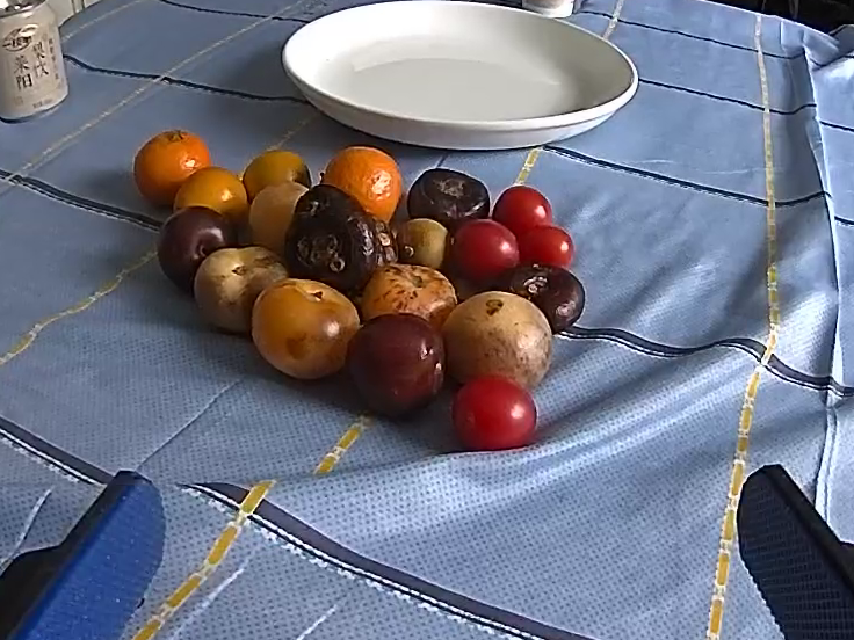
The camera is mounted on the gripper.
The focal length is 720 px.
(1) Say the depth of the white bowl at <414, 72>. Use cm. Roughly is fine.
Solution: About 55 cm
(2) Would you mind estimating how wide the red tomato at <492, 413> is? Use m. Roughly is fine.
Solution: About 0.03 m
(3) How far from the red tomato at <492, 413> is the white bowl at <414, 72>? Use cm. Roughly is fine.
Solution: About 36 cm
